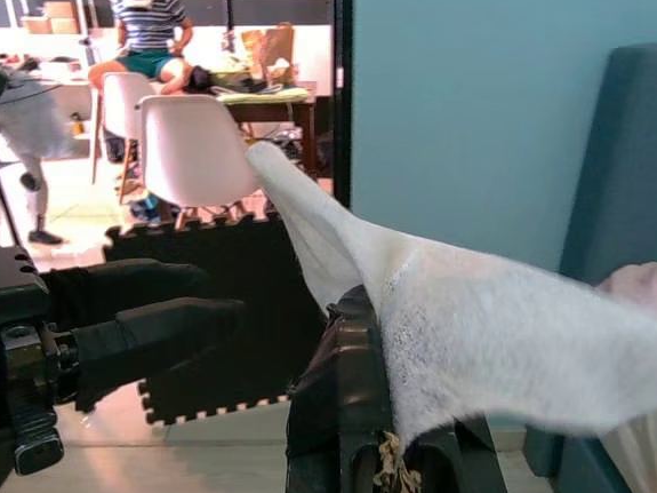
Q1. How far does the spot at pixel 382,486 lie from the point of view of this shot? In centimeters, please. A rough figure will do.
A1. 6 centimeters

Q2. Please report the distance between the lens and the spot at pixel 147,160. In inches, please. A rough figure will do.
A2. 53 inches

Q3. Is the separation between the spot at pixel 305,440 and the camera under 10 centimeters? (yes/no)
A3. yes

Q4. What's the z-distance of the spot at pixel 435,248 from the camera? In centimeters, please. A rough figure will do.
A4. 8 centimeters

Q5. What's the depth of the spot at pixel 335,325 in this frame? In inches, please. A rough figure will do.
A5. 3 inches

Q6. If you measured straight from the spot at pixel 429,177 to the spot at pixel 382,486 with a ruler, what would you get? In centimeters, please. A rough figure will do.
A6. 81 centimeters

